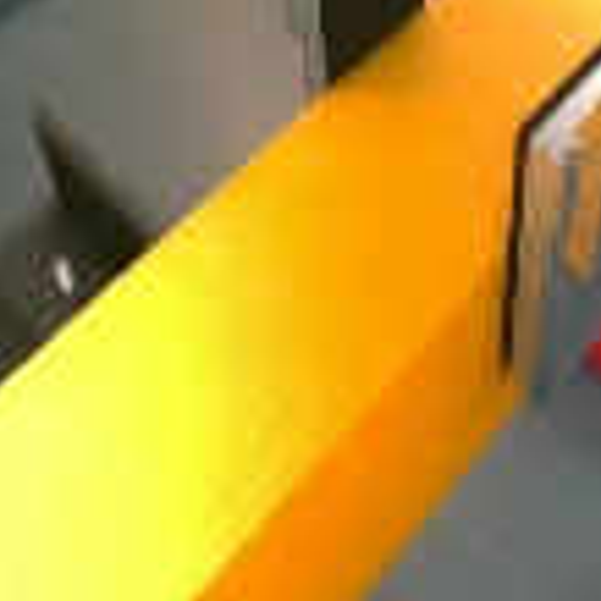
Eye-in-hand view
As for the surface at (217, 559) and the surface at (173, 261), the farther away is the surface at (173, 261).
The camera depth at the surface at (493, 526) is 37.4 cm.
The camera's distance to the surface at (190, 570) comes out to 11.0 cm.
From where the picture was taken, the surface at (328, 256) is about 13.6 cm away.
The camera's distance to the surface at (261, 587) comes out to 11.8 cm.
The camera is separated from the surface at (267, 543) by 11.5 cm.
The surface at (190, 570) and the surface at (261, 587) sit about 1.2 cm from each other.
